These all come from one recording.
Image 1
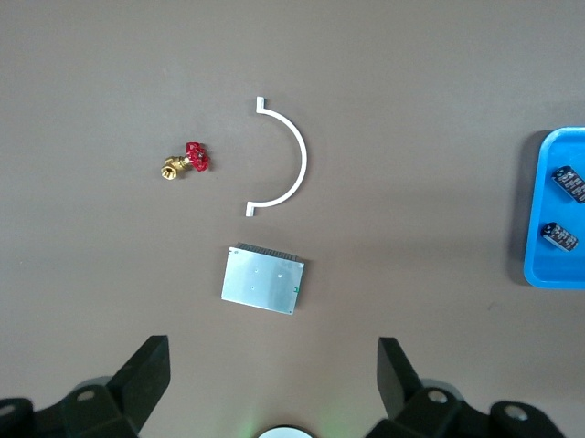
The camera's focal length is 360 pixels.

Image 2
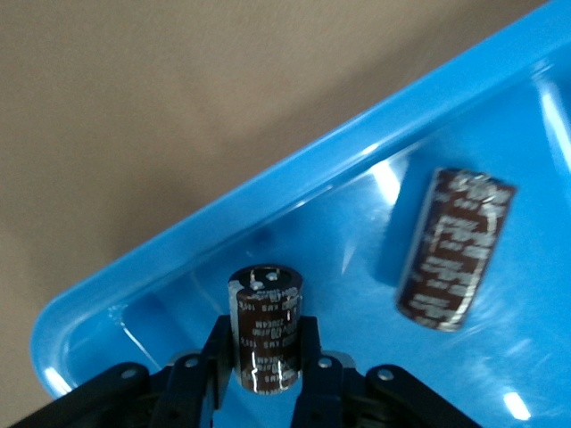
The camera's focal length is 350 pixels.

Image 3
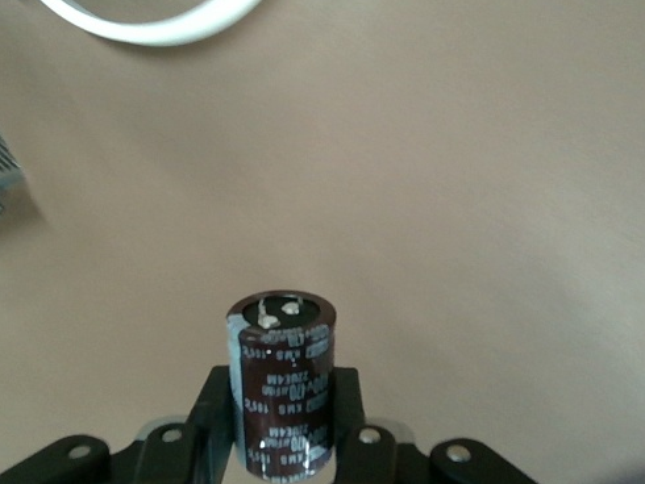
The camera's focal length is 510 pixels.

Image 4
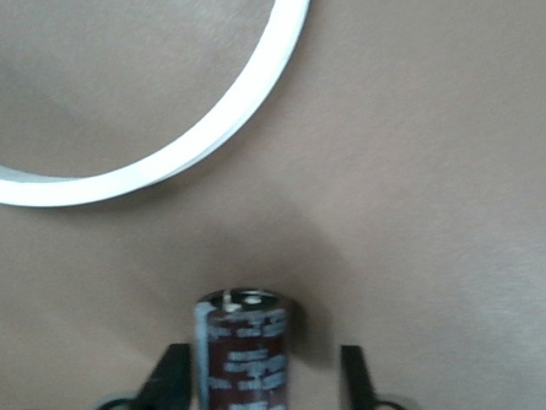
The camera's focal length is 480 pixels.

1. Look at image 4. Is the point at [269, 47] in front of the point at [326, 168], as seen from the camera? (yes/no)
yes
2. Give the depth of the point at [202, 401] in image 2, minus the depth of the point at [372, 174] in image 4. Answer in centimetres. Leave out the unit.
-6.7
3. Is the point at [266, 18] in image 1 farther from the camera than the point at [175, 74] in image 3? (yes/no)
yes
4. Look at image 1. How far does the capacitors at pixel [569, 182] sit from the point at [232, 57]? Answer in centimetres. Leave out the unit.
57.7
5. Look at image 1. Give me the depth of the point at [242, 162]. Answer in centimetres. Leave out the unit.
61.3
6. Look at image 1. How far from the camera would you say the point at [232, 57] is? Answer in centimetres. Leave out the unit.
57.9
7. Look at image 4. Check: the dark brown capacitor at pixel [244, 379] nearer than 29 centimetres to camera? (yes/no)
yes
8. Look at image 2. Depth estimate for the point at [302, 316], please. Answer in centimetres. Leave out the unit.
16.1
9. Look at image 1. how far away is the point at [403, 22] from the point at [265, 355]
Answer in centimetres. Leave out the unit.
62.8
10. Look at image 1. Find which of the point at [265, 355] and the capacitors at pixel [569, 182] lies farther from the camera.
point at [265, 355]
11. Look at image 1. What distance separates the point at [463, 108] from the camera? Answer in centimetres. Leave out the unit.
57.1
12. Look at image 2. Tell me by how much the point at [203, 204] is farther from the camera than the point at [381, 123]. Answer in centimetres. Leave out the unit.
4.2
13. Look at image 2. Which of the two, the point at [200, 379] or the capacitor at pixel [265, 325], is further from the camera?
capacitor at pixel [265, 325]
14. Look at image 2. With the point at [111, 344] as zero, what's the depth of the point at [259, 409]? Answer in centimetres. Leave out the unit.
3.1
